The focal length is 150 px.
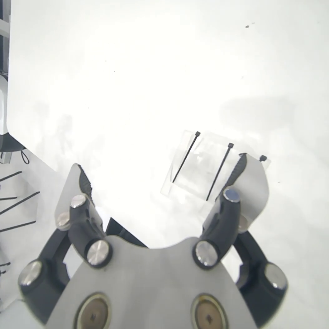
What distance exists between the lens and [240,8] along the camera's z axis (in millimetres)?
152

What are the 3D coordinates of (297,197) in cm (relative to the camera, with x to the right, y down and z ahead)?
(15.5, 3.7, 17.4)

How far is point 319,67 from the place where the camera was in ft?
0.463

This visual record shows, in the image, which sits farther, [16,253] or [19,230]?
[16,253]

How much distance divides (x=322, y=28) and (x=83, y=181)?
0.257 metres

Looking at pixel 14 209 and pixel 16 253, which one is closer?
pixel 14 209

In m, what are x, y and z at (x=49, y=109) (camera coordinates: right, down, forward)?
(-0.280, -0.135, 0.319)

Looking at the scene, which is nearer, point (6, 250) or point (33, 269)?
point (33, 269)

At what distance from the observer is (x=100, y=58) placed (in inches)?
9.34

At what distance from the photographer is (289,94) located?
15.6 cm

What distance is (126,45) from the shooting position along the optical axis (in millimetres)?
213

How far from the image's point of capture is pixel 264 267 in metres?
0.069

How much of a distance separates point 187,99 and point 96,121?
183mm

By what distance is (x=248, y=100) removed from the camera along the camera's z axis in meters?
0.170

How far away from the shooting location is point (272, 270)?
68 mm

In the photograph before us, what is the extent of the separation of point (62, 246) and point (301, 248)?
251mm
